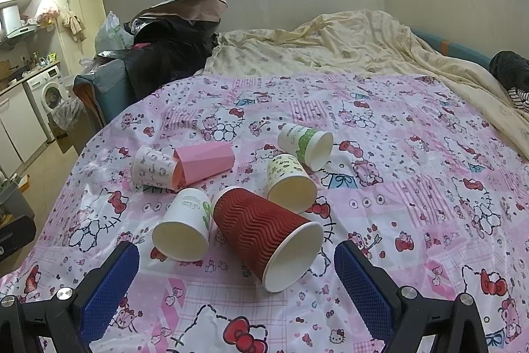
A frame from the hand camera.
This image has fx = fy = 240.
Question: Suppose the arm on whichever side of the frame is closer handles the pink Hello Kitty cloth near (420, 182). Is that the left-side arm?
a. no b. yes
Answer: a

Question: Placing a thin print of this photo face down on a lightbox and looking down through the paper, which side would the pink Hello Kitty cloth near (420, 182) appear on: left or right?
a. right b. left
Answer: b

